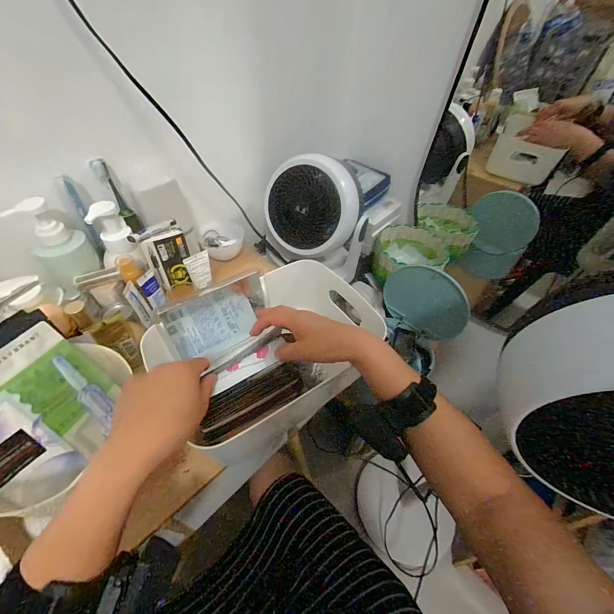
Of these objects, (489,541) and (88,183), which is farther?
(88,183)

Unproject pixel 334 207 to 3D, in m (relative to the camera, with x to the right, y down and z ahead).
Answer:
(0.053, -0.192, 0.571)

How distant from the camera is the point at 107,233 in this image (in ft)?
1.535

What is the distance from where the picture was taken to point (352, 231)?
613 mm

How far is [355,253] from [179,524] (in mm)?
567

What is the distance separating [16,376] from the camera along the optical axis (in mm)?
319

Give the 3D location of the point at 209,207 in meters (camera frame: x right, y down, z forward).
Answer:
(-0.213, -0.217, 0.646)

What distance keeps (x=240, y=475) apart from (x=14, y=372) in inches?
13.48

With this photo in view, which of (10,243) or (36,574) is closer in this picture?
(36,574)

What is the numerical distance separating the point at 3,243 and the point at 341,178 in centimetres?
54.7

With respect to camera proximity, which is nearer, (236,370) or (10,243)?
(236,370)

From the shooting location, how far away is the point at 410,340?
673mm

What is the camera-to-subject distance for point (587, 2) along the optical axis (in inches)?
47.78

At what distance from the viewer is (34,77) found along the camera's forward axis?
14.38 inches

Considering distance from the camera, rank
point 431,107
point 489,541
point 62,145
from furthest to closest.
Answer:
1. point 431,107
2. point 62,145
3. point 489,541

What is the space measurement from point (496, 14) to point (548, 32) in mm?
645

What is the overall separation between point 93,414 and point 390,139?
0.809 metres

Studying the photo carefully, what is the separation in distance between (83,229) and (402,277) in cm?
61.7

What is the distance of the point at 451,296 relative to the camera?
58.8 cm

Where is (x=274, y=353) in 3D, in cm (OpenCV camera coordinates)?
(-4.2, 6.0, 38.6)

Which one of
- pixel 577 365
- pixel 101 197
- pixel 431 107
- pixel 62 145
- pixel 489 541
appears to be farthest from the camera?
pixel 431 107

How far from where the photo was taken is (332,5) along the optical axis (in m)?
0.631

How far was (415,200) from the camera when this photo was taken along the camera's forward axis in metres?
0.767
